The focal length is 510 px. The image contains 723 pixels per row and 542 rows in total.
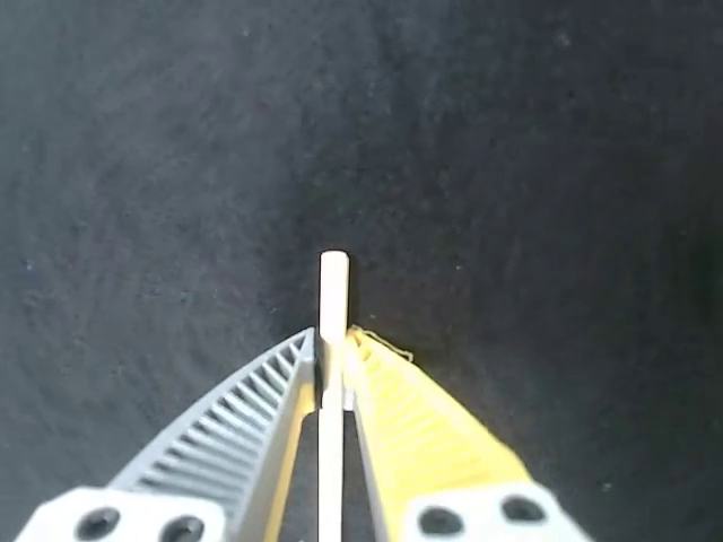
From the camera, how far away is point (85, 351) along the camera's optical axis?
0.144m

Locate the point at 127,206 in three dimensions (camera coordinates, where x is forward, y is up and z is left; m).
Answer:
(0.128, 0.015, 0.055)

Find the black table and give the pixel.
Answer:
(542,136)

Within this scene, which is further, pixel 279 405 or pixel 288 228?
pixel 288 228

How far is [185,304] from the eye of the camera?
0.137m

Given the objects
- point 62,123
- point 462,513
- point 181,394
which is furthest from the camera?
point 181,394

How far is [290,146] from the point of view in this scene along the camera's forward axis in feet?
0.395

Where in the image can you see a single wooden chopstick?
[333, 277]

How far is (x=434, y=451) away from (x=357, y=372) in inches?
1.20

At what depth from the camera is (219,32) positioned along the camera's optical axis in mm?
113

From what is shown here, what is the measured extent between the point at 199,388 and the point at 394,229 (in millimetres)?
73

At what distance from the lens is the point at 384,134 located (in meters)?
0.118

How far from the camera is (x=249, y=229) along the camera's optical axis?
129 millimetres

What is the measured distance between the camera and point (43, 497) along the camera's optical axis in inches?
6.49

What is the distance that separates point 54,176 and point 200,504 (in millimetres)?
92

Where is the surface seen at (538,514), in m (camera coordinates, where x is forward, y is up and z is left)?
(0.074, -0.036, -0.027)

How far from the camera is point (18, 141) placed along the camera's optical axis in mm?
124

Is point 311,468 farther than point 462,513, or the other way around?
point 311,468

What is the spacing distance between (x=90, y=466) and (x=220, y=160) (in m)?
0.107
